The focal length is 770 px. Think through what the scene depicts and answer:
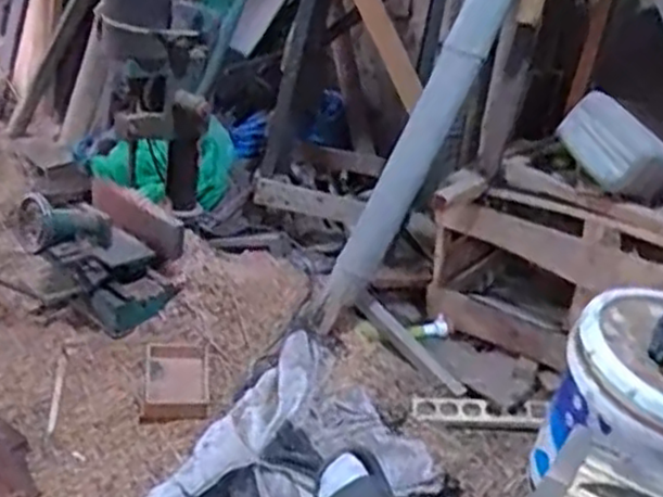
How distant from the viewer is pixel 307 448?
4.264ft

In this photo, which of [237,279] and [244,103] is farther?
[244,103]

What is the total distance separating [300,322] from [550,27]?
92.1 centimetres

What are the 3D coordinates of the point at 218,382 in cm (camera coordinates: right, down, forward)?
(-21.3, 25.3, 144.6)

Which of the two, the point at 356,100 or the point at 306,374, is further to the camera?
the point at 356,100

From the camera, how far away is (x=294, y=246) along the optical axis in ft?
6.284

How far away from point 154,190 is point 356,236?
610 millimetres

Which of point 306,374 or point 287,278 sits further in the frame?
point 287,278

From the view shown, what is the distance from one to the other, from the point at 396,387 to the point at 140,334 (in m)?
0.521

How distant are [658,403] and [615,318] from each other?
0.616 ft

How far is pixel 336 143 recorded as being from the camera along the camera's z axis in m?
2.209

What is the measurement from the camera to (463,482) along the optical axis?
4.403 ft

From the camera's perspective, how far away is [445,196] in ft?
4.646

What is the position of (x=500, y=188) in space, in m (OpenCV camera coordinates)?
(0.337, -0.120, 1.539)

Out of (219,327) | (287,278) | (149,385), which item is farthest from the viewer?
(287,278)

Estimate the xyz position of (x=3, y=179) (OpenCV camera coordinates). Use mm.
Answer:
(-914, -192, 2103)

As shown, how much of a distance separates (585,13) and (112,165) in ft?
4.144

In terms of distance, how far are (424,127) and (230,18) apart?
0.446 meters

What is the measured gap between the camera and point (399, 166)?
1.480 metres

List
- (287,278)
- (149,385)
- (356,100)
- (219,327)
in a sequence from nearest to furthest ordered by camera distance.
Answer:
1. (149,385)
2. (219,327)
3. (287,278)
4. (356,100)

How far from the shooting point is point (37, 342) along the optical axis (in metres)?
1.493

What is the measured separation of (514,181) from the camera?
153.0cm

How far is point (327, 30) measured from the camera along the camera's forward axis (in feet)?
7.201
